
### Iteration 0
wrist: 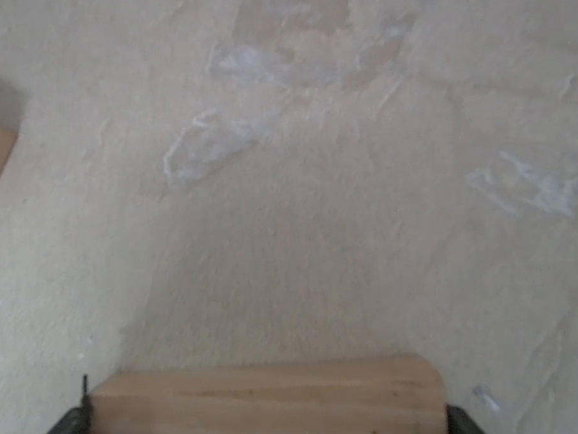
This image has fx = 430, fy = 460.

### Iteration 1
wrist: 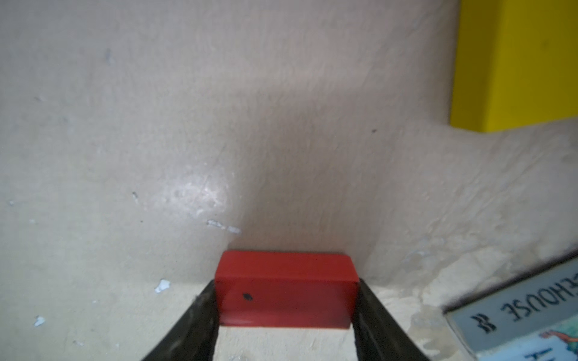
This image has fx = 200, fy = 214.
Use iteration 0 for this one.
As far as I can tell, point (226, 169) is 11 cm from the camera.

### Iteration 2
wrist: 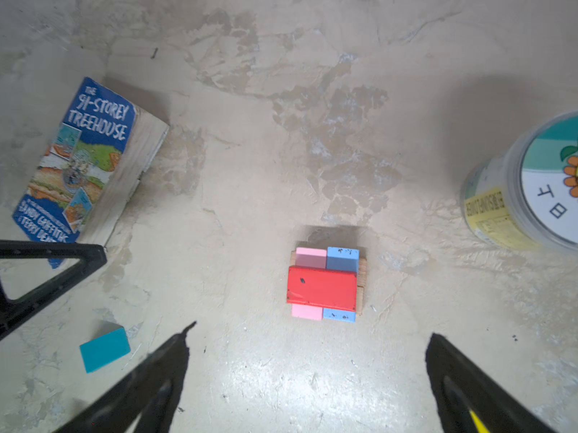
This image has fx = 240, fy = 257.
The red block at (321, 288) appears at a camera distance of 21 cm.
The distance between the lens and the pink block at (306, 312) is 22 cm.
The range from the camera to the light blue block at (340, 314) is 22 cm.
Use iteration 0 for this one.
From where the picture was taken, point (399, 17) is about 11 cm away.
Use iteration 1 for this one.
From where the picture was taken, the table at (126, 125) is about 8 cm away.
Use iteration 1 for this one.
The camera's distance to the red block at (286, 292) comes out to 9 cm.
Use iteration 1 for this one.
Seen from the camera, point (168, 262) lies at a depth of 10 cm.
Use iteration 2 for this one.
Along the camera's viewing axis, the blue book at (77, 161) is 32 cm out.
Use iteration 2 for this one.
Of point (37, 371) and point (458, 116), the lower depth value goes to point (458, 116).
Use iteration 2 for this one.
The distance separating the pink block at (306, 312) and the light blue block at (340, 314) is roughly 3 cm.
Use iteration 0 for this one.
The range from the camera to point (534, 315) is 10 cm.
